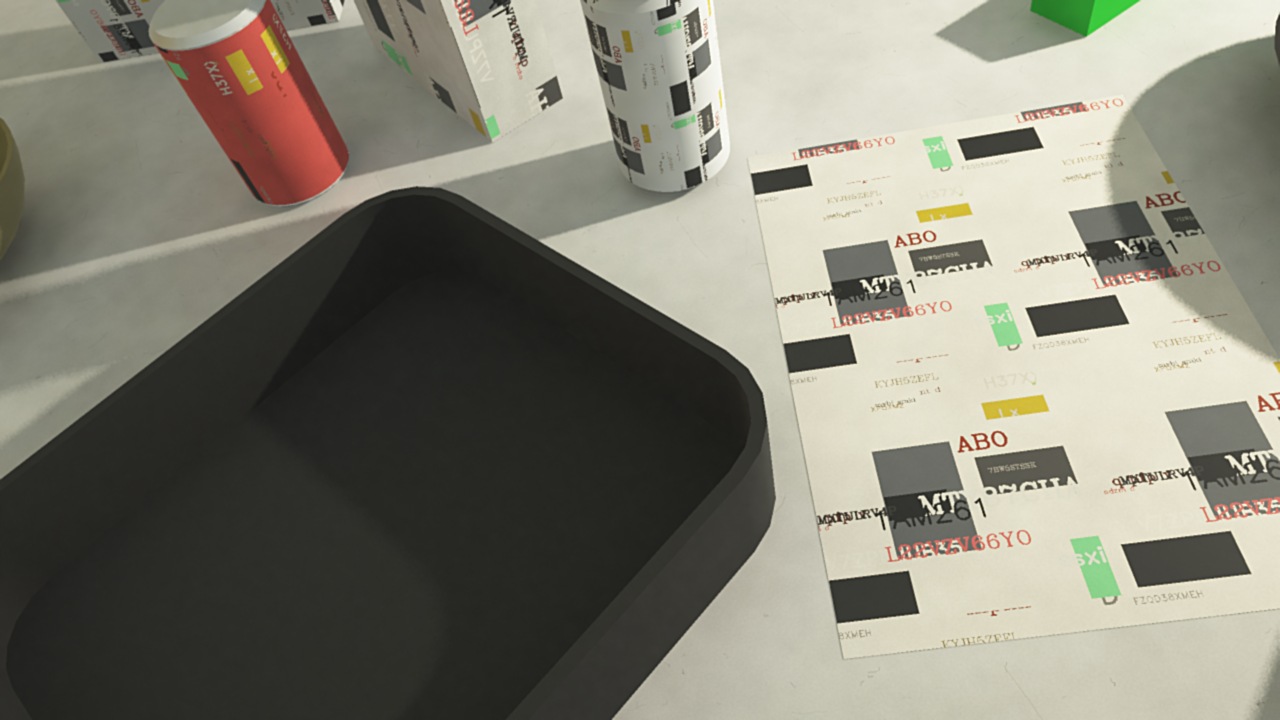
Q: Camera distance of the can at [253, 95]? Roughly is fine.
A: About 53 centimetres from the camera.
Q: How far off is pixel [290, 94] from the can at [253, 95]? Roughly is fine.
A: 2 centimetres or so.
Q: What's the z-distance of pixel [748, 352] from the camera? Roughly is fine.
A: 47 centimetres from the camera.
Q: What's the depth to pixel [644, 33]? Roughly is fine.
A: About 46 centimetres from the camera.
Q: is the camera less than 20 centimetres away from pixel [600, 447]
A: no
Q: Distance from camera: which is greater, pixel [290, 94] or pixel [665, 711]?
A: Pixel [290, 94] is more distant.
Q: Estimate how far from the lens pixel [360, 23] is. Roughly is fine.
A: Approximately 72 centimetres.
